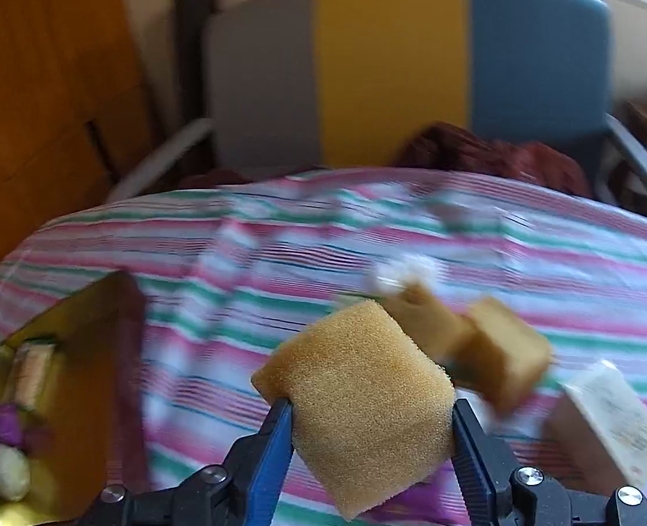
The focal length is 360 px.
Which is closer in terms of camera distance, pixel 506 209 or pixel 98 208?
pixel 506 209

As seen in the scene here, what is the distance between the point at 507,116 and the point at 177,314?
2.718 ft

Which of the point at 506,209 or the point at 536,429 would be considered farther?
the point at 506,209

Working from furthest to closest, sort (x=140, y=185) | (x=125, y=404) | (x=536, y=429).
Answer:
1. (x=140, y=185)
2. (x=125, y=404)
3. (x=536, y=429)

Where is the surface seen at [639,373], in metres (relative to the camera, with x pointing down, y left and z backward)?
(0.091, -0.285, -0.215)

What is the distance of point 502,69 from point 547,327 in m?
0.708

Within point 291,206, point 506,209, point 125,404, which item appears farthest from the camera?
point 291,206

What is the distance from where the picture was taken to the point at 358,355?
0.373 feet

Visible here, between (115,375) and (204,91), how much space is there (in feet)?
3.472

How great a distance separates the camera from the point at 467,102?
762 millimetres

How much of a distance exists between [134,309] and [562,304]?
43.9cm

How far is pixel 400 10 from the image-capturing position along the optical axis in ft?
2.295

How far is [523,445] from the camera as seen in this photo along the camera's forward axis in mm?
205

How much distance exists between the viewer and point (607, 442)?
147 mm

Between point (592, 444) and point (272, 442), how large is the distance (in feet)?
0.690

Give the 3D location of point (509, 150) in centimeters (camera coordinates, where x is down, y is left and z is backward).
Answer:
(-20.9, -31.7, -54.3)

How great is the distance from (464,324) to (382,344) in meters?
0.138

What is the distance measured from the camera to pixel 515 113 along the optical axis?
729 millimetres

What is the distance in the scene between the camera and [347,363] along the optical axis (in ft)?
0.371

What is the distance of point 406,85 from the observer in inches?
31.31

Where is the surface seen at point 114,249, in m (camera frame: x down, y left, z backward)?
(-0.033, 0.350, -0.520)

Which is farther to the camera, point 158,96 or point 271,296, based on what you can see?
point 158,96

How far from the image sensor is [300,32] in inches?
32.00
